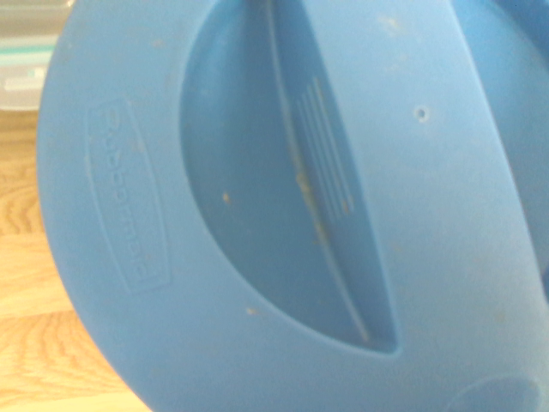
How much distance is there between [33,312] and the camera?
1.034 ft

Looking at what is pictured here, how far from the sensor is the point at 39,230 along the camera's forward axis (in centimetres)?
32.8

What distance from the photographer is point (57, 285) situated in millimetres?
321

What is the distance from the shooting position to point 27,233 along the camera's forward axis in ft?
1.07

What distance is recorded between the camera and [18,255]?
322 mm

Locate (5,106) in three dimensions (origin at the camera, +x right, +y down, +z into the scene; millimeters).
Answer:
(-151, -53, 294)

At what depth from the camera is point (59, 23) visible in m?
0.29

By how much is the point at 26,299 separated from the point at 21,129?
11.0 centimetres

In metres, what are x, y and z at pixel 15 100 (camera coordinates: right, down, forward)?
(-0.146, -0.056, 0.294)

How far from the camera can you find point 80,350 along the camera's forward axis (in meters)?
0.31

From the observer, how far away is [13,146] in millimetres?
339

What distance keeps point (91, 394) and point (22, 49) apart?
0.20 meters

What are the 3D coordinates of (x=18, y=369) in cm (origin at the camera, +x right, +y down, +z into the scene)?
(-15.0, 9.8, 30.6)

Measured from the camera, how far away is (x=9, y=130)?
0.34 meters

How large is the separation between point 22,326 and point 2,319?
1.3 centimetres
